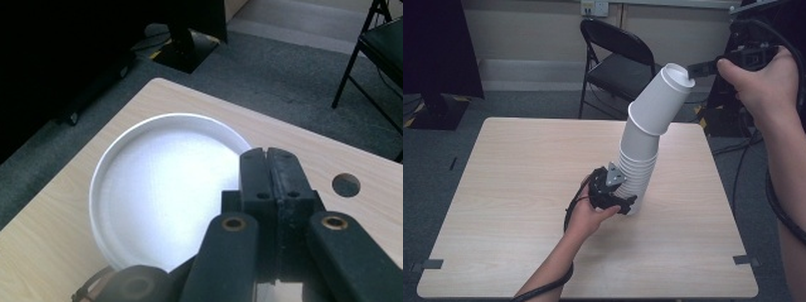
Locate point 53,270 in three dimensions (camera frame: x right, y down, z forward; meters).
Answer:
(-0.264, 0.215, 0.585)

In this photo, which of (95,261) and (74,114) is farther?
(74,114)

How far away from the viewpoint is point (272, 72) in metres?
1.70

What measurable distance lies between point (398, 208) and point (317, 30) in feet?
5.16

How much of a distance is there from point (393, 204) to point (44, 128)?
5.951ft

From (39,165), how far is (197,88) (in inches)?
36.16

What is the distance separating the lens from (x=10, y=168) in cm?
172.1

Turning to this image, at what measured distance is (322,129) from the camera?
139.6cm

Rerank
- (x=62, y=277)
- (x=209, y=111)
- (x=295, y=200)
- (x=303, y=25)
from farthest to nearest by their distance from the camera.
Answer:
1. (x=303, y=25)
2. (x=209, y=111)
3. (x=62, y=277)
4. (x=295, y=200)

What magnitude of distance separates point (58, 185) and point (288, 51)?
150.3cm

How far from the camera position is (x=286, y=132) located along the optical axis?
633 mm

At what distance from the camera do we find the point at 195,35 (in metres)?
2.05

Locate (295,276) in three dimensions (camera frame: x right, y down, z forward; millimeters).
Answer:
(26, 34, 80)

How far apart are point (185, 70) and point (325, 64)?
31.90 inches

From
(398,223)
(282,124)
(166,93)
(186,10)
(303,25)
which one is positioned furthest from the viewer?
(303,25)

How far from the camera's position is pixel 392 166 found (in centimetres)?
52.9

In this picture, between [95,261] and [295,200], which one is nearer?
[295,200]

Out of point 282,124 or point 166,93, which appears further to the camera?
point 166,93

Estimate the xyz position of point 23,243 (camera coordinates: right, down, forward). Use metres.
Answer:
(-0.341, 0.179, 0.636)

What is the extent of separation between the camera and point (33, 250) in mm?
621

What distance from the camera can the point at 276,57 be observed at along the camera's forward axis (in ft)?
5.80

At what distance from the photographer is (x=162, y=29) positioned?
217.0 centimetres

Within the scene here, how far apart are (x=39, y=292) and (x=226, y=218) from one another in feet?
2.02
